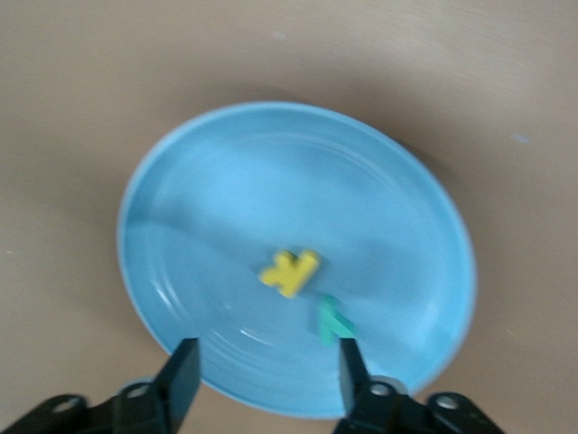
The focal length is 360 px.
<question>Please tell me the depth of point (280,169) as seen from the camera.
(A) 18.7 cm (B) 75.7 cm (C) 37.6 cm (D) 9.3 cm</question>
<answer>(A)</answer>
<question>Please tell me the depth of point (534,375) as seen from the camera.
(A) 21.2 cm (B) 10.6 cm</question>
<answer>(A)</answer>
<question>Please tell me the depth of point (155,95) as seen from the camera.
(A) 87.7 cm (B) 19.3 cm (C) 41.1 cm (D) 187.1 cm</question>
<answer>(B)</answer>
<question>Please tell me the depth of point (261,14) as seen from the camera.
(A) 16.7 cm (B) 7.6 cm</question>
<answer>(A)</answer>
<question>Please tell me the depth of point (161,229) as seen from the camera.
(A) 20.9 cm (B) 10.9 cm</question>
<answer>(A)</answer>
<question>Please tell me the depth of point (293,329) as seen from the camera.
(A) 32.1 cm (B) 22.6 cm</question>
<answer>(B)</answer>
